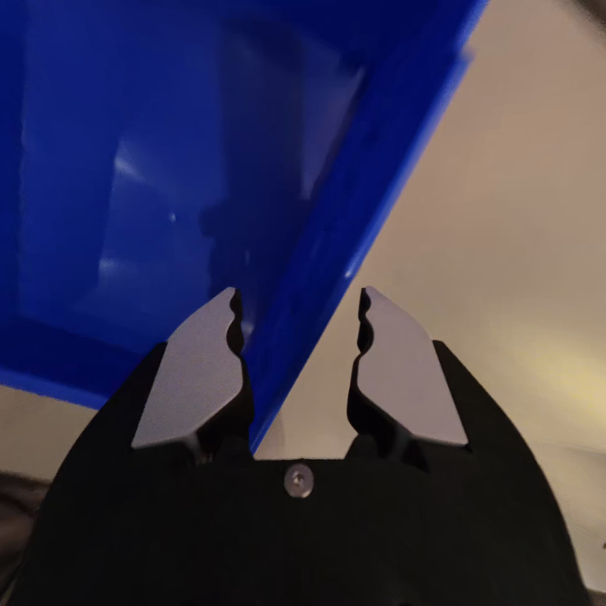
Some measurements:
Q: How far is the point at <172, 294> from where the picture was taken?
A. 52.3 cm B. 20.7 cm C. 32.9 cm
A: B
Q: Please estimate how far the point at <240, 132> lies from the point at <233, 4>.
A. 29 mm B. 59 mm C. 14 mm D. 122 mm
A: B
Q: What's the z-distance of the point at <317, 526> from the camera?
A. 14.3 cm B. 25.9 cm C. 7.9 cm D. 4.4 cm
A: D
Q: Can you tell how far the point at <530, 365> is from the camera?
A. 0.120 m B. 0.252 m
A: B
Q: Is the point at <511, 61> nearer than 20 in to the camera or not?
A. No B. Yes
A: B
